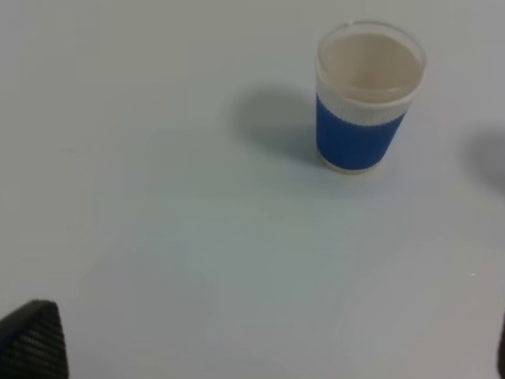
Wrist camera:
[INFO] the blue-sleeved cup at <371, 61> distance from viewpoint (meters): 0.355
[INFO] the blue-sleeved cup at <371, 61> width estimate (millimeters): 61
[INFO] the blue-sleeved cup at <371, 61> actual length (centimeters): 10.7
